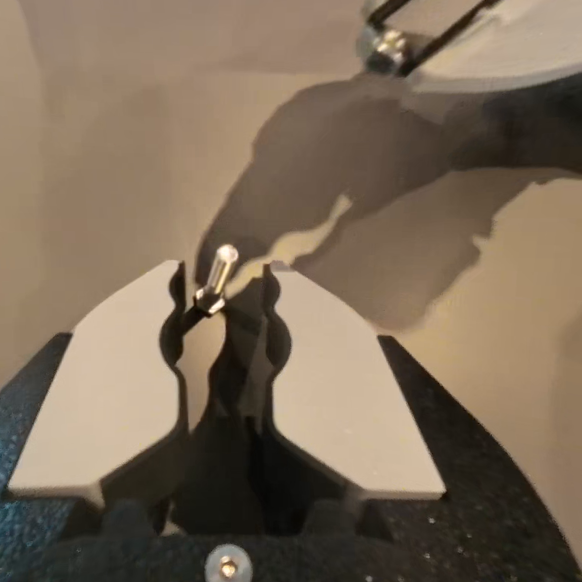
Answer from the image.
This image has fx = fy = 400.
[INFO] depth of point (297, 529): 0.13 m
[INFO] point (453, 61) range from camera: 0.08 m
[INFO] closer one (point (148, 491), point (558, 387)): Point (148, 491)
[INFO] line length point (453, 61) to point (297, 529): 0.13 m
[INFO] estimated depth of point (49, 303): 0.13 m
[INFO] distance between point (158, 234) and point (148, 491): 0.10 m
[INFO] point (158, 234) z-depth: 0.15 m
